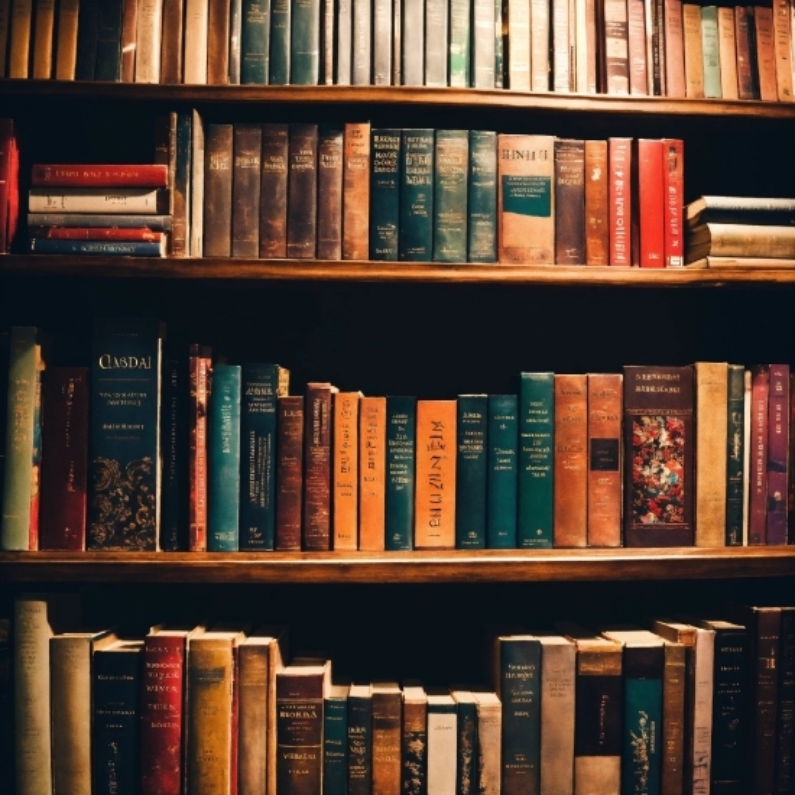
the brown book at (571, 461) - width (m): 0.04
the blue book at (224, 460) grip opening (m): 0.04
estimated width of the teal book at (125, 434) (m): 0.08
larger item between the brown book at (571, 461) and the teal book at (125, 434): teal book
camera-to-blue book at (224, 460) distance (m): 1.35
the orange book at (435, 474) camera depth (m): 1.36
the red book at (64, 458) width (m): 0.05
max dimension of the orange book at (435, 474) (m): 0.18
